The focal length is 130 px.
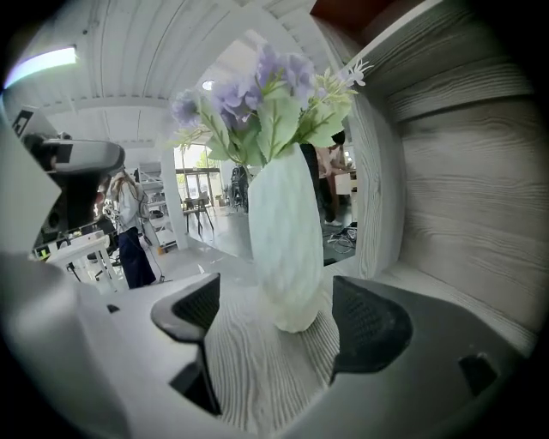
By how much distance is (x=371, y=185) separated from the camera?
15.7cm

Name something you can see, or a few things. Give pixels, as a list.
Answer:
- vase (288,241)

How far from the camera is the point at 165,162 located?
6.106 ft

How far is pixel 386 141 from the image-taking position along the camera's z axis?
15.0cm

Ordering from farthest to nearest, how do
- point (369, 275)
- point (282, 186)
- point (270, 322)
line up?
point (369, 275)
point (270, 322)
point (282, 186)

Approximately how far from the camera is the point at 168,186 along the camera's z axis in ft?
6.43

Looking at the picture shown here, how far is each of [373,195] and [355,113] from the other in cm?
12.0

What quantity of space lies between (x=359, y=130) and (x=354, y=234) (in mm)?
1134

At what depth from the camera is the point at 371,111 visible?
13.5cm

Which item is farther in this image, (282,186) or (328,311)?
(328,311)

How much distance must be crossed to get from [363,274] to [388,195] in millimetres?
144

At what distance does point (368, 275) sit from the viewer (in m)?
0.20

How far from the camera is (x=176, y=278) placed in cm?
130.9

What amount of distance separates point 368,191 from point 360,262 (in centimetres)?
11.7

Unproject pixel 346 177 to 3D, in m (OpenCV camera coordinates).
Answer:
(0.688, -0.386, 1.137)

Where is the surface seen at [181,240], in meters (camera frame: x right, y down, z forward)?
(-1.835, 0.465, 2.195)

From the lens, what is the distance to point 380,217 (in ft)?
0.56

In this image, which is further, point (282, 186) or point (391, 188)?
point (391, 188)
